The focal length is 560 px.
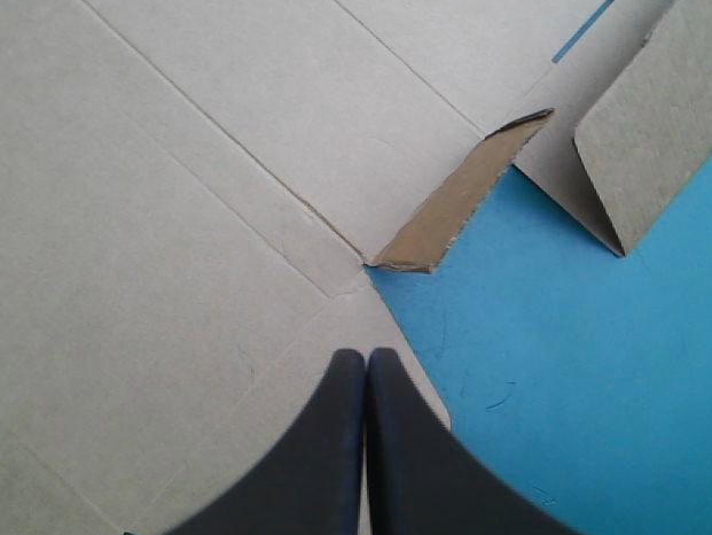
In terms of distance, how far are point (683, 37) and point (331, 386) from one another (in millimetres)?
290

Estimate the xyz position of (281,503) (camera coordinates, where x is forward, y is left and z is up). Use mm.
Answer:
(68, 9, -27)

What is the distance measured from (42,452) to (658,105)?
0.362 metres

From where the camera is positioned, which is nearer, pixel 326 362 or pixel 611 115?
pixel 611 115

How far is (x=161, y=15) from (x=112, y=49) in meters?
0.033

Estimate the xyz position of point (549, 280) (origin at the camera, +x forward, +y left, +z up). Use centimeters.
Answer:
(32.0, -10.9, -0.7)

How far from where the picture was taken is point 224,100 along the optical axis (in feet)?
1.024

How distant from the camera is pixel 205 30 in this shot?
31.3 centimetres

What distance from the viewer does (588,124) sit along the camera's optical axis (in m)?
0.266

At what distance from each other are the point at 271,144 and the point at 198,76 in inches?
2.16

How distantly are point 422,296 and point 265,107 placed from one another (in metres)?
0.137

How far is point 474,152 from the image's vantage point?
313mm

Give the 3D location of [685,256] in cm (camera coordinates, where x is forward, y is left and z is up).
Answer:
(32.6, -18.8, 0.6)

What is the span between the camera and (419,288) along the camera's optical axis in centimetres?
31.4

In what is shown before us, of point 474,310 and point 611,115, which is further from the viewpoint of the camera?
point 474,310

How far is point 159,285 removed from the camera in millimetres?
305

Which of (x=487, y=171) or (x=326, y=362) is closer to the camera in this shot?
(x=487, y=171)

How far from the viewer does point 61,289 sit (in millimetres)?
302

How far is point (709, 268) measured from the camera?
0.327 m

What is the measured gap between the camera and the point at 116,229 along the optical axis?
12.01 inches

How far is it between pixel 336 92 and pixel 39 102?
0.161 meters
